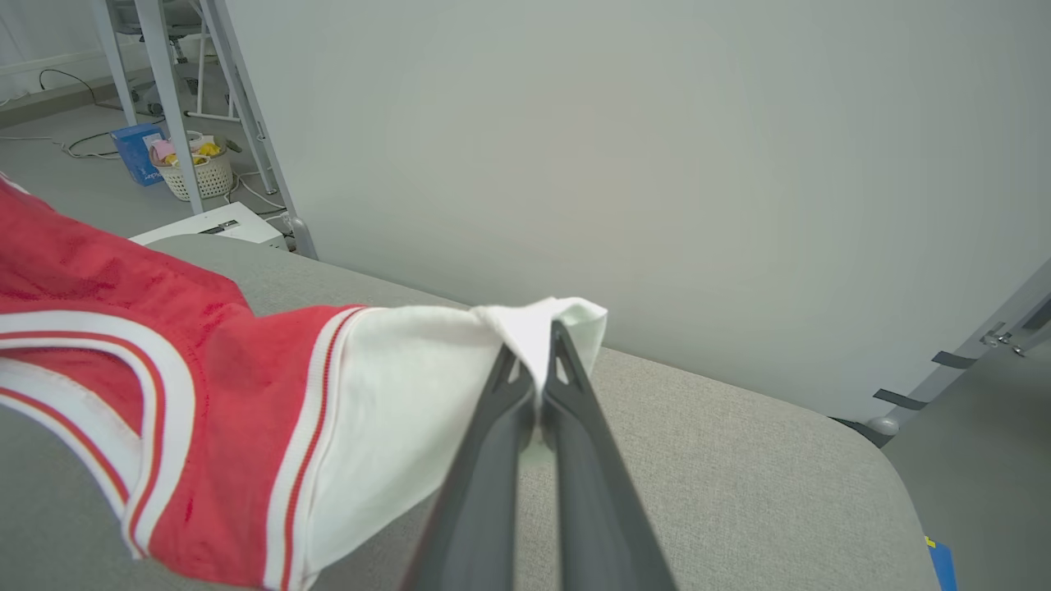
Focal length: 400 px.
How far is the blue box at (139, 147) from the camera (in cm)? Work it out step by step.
Physical size ≈ 22.7 cm
Opposite edges: (134, 125), (150, 185)
Size in pixels = √((150 - 134)² + (185 - 125)²) = 62 px
Distance from the camera = focal length · physical size / size in pixels = 400 · 22.7 / 62 = 146.5 cm
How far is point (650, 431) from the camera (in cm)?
41.5
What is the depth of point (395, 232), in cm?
80.8
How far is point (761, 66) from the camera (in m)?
0.410
